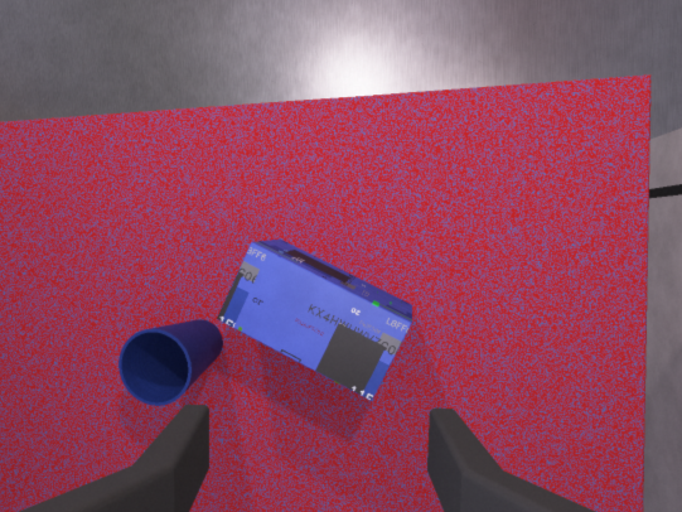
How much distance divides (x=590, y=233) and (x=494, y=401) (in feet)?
0.62

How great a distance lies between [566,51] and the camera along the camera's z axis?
1.20 meters

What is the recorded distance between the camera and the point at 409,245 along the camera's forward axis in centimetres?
50.4

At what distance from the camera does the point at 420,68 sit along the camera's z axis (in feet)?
4.11

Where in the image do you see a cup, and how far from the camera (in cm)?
(164, 361), 50.7 cm

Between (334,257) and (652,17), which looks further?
(652,17)

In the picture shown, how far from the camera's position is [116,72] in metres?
1.37

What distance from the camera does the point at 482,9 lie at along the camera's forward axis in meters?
1.22

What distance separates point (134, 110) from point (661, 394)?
1.39 metres

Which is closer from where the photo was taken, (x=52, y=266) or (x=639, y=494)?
(x=639, y=494)

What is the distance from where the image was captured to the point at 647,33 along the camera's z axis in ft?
3.86

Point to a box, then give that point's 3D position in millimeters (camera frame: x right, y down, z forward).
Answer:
[317, 314], at (-21, 50, 423)

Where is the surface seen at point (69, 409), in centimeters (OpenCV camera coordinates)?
(-31.9, 18.0, 57.2)

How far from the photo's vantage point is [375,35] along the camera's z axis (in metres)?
1.26

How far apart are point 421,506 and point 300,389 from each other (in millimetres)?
176

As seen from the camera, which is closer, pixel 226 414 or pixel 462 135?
pixel 462 135

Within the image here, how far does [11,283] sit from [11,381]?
119 millimetres

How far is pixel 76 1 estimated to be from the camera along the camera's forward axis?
1.37 metres

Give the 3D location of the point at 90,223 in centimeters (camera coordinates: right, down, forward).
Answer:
(-28.4, -3.6, 55.4)
